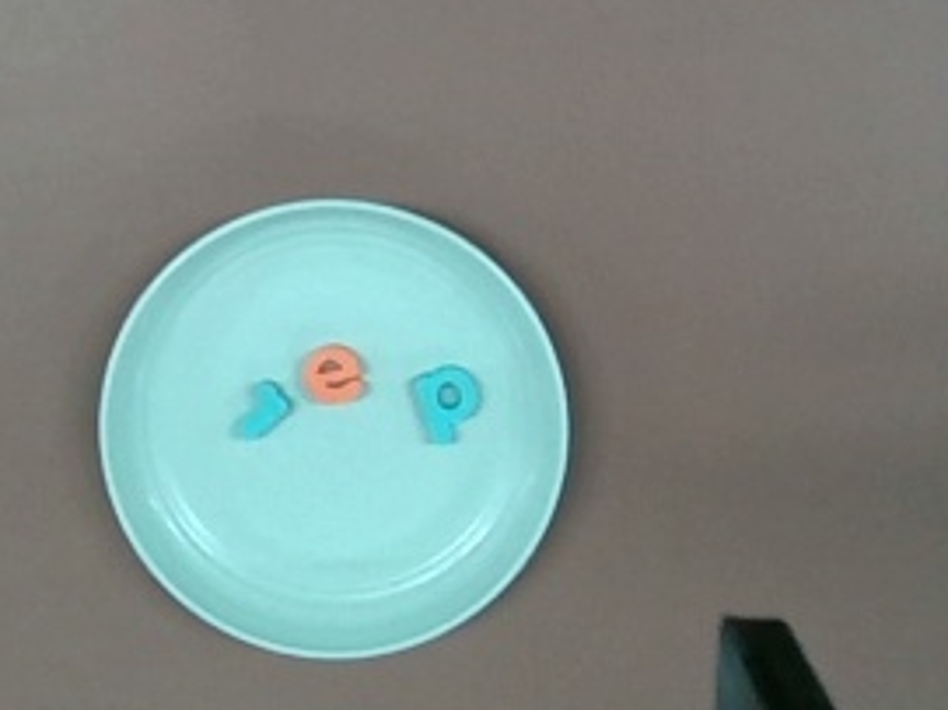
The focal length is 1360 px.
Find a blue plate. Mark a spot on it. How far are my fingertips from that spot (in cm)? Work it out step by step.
Where the fingertips would meet: at (332, 648), depth ≈ 16.4 cm
Blue plate: at (330, 393), depth ≈ 59.1 cm
Forward = object depth - fingertip depth = 59.1 - 16.4 = 42.7 cm
Right of the fingertips ≈ -2.9 cm
Down from the fingertips ≈ 4.4 cm
Total distance = sqrt(forward^2 + right^2 + down^2) = sqrt(42.7^2 + (-2.9)^2 + 4.4^2) = 43.0 cm
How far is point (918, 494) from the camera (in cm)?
59.5
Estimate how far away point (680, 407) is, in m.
0.59
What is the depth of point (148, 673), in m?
0.61
